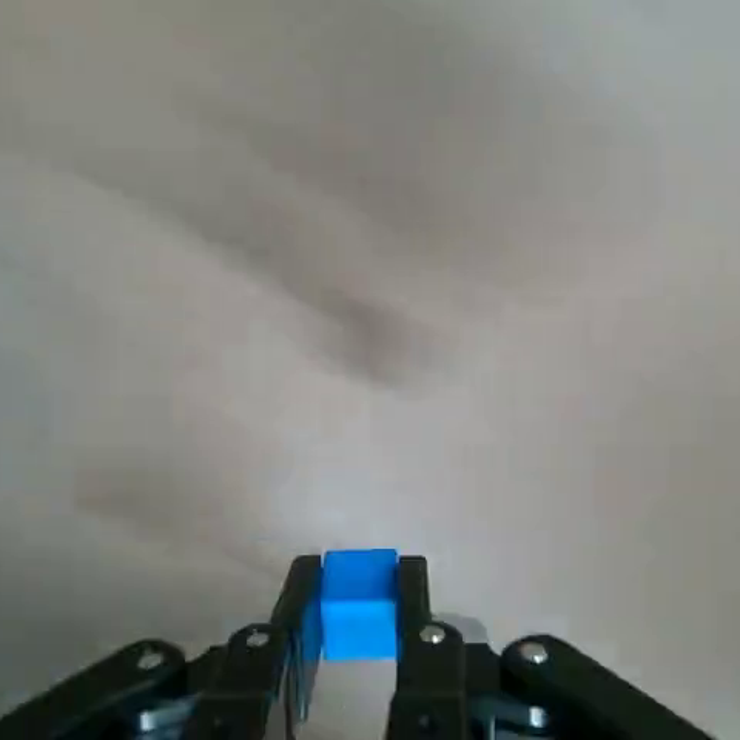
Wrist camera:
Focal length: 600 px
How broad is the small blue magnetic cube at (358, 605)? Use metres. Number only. 0.016
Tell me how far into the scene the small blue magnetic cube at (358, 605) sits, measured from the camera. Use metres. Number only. 0.127
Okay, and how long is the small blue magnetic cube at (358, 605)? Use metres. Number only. 0.024
